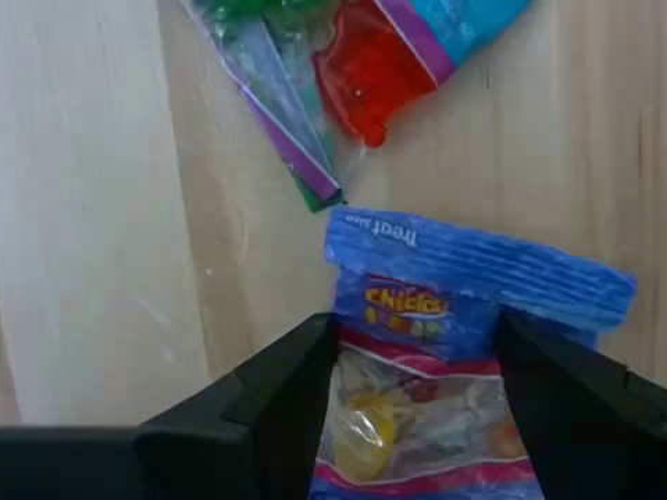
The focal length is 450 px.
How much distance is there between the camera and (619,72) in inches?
3.94

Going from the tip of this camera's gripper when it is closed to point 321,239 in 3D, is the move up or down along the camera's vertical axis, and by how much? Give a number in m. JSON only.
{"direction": "up", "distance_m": 0.022}

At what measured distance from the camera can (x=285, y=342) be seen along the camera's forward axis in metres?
0.09

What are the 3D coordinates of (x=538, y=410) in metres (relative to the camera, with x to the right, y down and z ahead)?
(0.038, 0.030, 0.081)

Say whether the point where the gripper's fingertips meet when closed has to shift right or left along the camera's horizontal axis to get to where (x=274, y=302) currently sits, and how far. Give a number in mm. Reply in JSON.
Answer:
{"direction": "left", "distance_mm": 34}

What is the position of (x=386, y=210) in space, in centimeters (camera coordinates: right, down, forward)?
(1.2, -0.8, 9.5)

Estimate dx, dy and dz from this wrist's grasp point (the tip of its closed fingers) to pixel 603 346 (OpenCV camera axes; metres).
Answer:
(0.050, 0.005, 0.002)

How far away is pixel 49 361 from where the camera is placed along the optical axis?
0.353ft

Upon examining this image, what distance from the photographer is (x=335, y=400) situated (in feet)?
0.35

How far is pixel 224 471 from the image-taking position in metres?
0.05

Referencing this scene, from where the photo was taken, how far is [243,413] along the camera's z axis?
6.2 centimetres

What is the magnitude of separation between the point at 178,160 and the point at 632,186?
10.7 cm

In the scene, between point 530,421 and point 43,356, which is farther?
point 43,356

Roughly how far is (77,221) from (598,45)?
124 mm

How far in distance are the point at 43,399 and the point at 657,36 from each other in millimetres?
166

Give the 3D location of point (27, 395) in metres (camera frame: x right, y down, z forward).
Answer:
(-0.070, 0.033, 0.109)

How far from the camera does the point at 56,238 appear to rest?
4.08 inches

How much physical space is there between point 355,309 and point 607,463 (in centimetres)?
5.6

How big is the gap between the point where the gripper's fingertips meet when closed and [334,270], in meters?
0.03

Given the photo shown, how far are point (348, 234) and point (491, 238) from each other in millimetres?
31

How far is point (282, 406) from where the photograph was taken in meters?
0.07

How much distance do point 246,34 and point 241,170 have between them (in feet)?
0.09

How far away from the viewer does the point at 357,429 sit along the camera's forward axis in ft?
0.35
